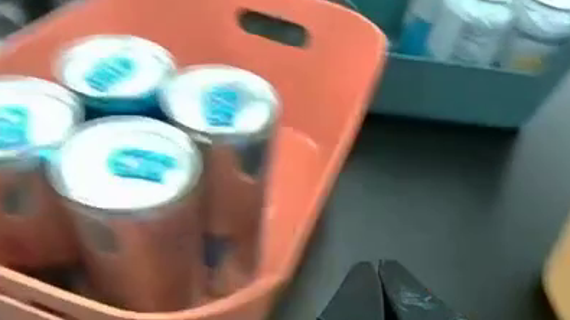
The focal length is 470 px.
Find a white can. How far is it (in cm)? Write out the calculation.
Pixel: (471, 30)
Edge pixels: (443, 10), (508, 36)
Size in pixels = √((508 − 443)² + (36 − 10)²) = 70 px
Real size ≈ 6.0 cm
Distance = focal length × real size / size in pixels = 470 × 6.0 / 70 = 40.3 cm
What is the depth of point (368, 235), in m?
0.358
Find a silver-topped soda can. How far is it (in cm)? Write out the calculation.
Pixel: (124, 166)
Edge pixels: (72, 215), (199, 211)
Size in pixels = √((199 − 72)² + (215 − 211)²) = 127 px
Real size ≈ 4.6 cm
Distance = focal length × real size / size in pixels = 470 × 4.6 / 127 = 17.0 cm
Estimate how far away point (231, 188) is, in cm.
22.4
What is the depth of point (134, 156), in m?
0.183
